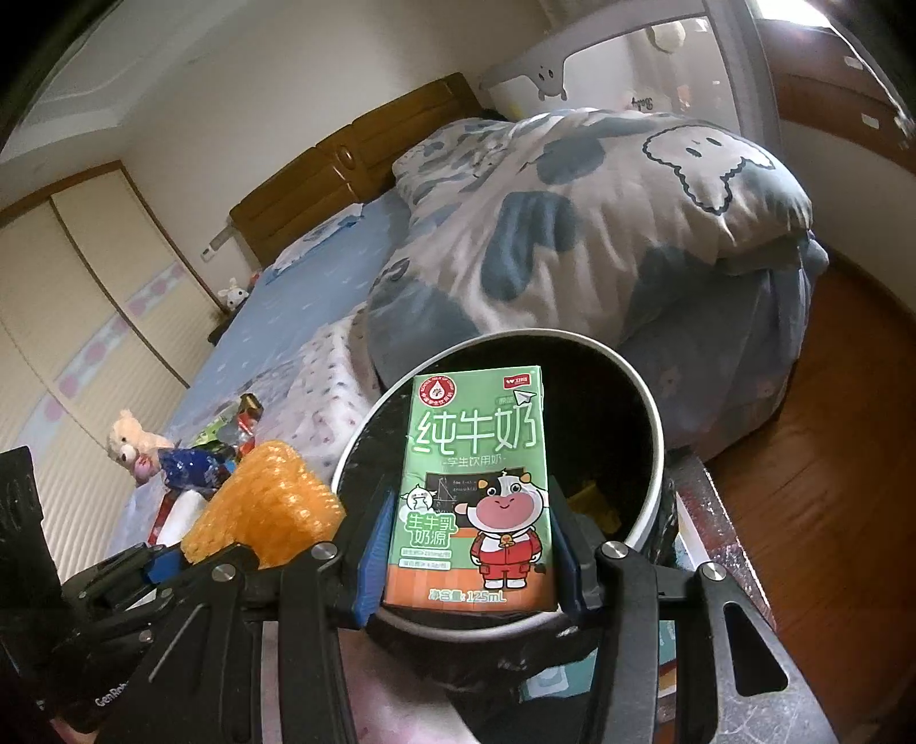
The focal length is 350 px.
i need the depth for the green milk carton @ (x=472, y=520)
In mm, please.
95 millimetres.

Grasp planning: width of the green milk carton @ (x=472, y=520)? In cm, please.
4.3 centimetres.

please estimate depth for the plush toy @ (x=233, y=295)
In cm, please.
194.8 centimetres.

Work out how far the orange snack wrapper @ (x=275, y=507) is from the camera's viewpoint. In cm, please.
12.4 centimetres.

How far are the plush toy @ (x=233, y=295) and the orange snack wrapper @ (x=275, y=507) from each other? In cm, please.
246.2 centimetres.

